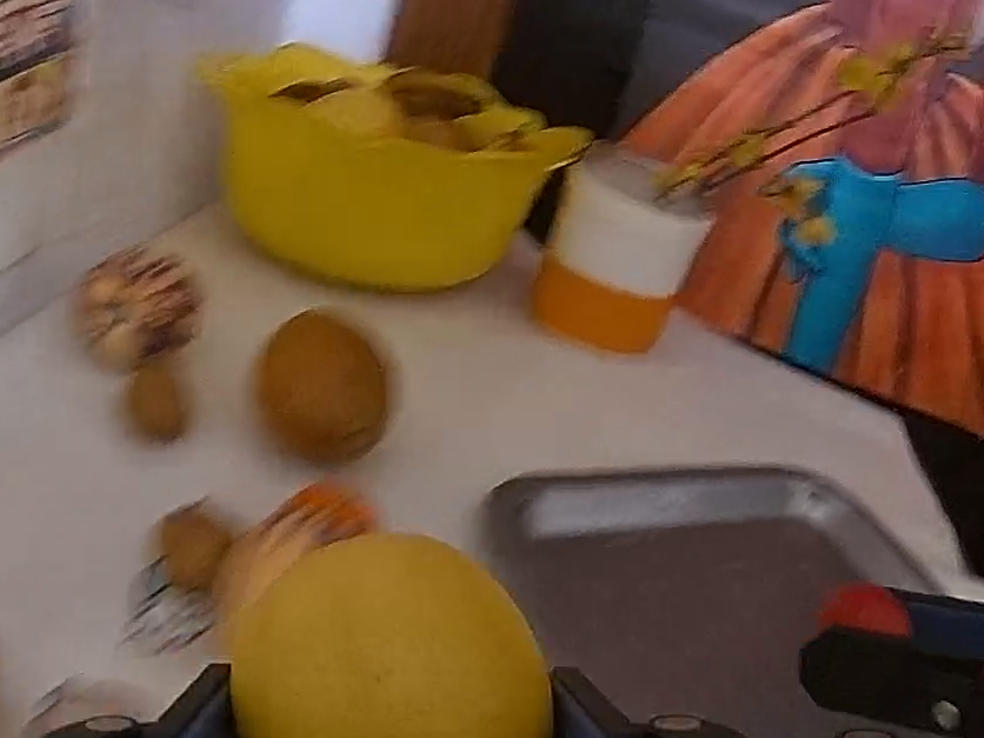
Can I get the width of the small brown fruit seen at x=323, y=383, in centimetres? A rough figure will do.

roughly 5 cm

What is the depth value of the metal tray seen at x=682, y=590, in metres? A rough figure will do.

I'd say 0.32 m.

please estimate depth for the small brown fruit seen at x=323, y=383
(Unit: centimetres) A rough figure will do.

That's 31 cm.

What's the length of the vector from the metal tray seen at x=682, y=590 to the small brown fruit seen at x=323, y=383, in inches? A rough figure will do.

6 in

